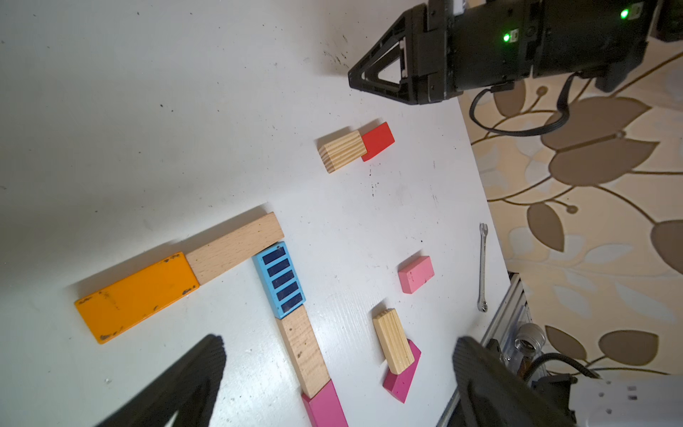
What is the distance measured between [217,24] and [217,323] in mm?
249

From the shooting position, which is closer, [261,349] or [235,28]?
[261,349]

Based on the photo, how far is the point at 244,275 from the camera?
206 mm

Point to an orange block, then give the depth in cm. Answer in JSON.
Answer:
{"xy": [136, 295], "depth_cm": 15.2}

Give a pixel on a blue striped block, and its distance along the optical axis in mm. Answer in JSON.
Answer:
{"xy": [281, 278], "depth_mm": 212}

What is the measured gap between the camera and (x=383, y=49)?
0.224 metres

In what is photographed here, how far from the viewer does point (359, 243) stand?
29.0 centimetres

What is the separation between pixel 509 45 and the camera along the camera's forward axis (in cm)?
18.6

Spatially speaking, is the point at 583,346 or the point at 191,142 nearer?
the point at 191,142

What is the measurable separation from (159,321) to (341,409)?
177 millimetres

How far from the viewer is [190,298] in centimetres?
18.0

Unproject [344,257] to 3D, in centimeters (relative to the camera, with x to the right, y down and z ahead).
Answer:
(0.4, 4.9, 27.3)

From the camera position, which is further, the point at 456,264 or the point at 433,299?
the point at 456,264

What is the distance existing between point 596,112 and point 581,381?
0.414 metres

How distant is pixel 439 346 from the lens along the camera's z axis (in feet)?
1.177

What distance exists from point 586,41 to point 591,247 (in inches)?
19.37

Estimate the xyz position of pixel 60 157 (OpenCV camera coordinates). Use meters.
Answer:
(-0.177, -0.032, 0.150)

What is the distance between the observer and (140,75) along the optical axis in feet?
0.594

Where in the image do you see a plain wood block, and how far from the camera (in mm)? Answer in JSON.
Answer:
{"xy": [235, 247], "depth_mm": 192}

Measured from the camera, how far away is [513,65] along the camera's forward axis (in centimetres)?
19.1
